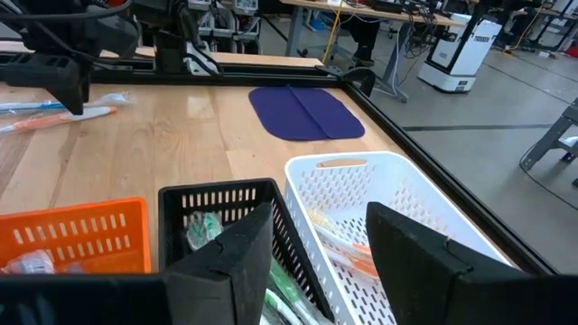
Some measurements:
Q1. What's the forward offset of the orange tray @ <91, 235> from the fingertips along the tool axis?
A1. 109 millimeters more.

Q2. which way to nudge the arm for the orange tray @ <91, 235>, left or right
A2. Left, no doubt.

